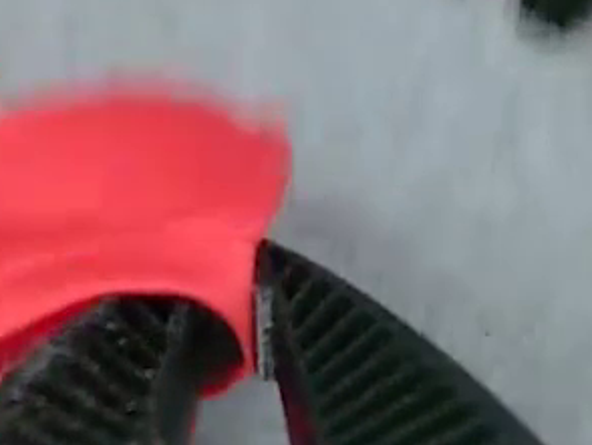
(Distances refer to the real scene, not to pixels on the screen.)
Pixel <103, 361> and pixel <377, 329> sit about 3.3 cm from each other.
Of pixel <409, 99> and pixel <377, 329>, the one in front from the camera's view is pixel <377, 329>.
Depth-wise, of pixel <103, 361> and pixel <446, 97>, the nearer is pixel <103, 361>.
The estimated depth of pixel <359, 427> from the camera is 9.9 cm.
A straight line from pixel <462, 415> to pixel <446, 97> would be 29.8 cm long.
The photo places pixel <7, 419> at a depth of 9.7 cm.
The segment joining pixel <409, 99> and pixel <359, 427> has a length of 28.9 cm.
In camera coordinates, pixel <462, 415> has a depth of 9.8 cm.
